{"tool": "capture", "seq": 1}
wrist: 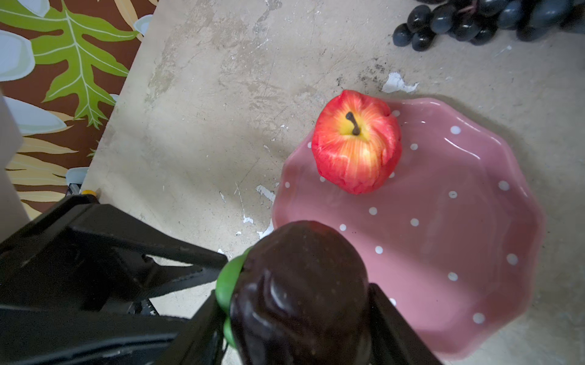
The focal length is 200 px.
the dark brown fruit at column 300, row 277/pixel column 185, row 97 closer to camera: The dark brown fruit at column 300, row 277.
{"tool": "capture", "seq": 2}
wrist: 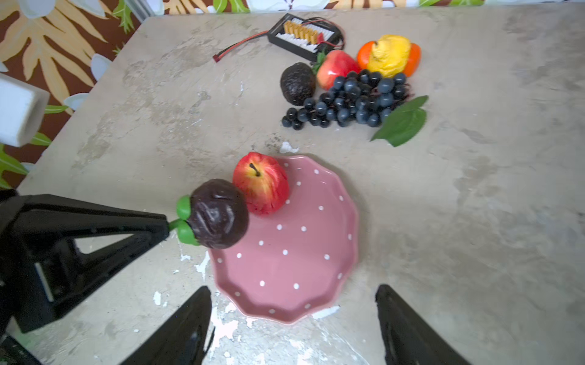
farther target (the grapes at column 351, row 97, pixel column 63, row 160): Pixel column 63, row 160.
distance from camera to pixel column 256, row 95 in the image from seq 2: 39.0 cm.
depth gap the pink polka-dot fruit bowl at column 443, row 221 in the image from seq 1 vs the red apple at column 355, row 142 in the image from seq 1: 2.7 cm.
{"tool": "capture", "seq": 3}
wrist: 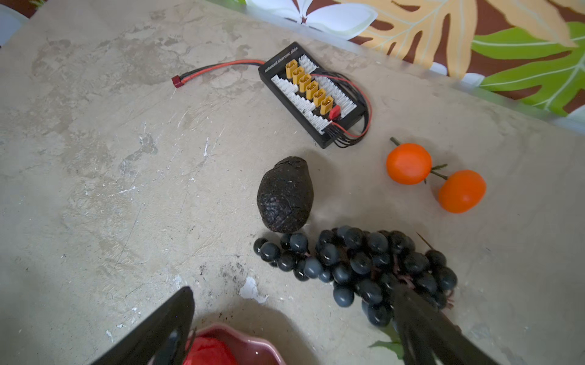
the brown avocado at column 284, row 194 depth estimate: 19.1 cm.
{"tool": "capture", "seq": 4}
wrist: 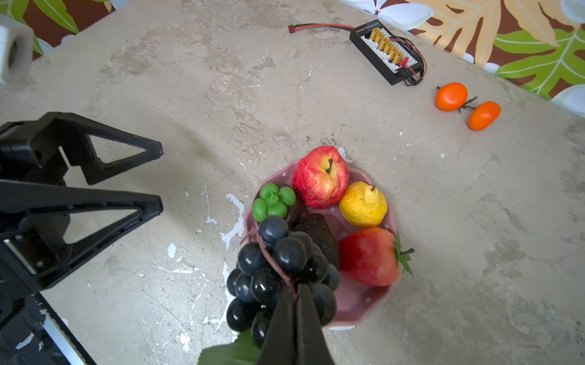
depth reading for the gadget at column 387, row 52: 39.1 cm.
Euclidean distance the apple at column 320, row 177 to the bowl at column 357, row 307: 14.8 cm.
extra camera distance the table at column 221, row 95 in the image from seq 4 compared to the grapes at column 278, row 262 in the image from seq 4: 26.2 cm.
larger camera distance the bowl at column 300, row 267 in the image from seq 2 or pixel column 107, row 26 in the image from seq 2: Pixel column 107, row 26 in the image from seq 2.
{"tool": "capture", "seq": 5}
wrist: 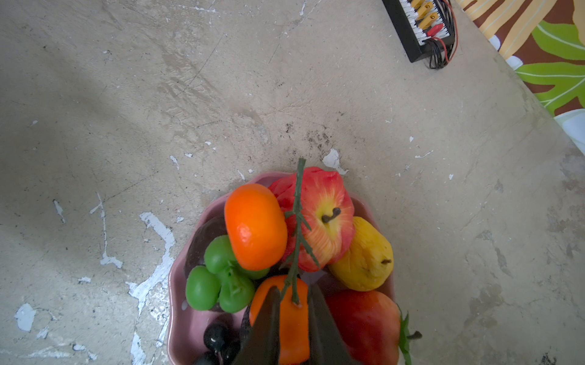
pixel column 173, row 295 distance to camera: 15.1 cm.
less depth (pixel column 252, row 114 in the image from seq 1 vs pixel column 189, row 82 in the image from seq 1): Pixel column 252, row 114 in the image from seq 1.
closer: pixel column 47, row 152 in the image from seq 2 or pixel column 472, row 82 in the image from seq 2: Pixel column 472, row 82 in the image from seq 2.
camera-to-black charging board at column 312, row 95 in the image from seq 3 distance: 26.2 cm.
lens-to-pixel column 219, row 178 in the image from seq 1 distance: 29.0 cm.
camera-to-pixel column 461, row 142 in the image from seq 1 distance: 16.1 cm.
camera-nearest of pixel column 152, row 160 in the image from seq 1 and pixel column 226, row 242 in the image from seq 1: Pixel column 226, row 242 in the image from seq 1.
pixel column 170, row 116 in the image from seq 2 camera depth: 41.9 cm.
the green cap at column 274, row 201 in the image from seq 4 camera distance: 22.3 cm.
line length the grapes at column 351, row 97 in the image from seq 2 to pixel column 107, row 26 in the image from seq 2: 72.2 cm.
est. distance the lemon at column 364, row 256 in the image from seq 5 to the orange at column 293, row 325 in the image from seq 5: 7.5 cm.
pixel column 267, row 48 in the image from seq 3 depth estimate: 30.9 cm.
